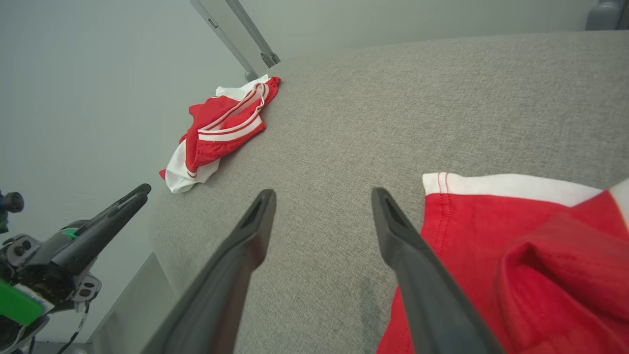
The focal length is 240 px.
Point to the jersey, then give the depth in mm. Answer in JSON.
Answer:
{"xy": [216, 133], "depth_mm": 384}

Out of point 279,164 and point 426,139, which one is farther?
point 279,164

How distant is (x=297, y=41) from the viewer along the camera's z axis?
76.5 cm

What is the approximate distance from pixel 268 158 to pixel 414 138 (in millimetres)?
201

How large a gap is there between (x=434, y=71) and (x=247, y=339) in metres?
0.339

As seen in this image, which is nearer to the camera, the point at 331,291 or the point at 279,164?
the point at 331,291

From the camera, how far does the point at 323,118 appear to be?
0.342 meters

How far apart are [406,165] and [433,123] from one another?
5.4 cm

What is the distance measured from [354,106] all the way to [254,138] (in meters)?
0.181

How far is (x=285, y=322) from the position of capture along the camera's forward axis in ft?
0.640

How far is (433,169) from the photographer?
0.676 ft

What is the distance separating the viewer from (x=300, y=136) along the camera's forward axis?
1.133ft

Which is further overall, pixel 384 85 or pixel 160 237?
pixel 160 237

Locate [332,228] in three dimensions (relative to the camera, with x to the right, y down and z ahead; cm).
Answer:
(1.7, 4.9, 22.5)

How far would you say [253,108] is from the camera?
425 mm

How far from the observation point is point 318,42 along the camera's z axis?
2.377 ft

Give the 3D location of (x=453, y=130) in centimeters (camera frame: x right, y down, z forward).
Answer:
(12.7, -4.1, 21.9)

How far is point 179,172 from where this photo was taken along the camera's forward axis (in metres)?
0.383
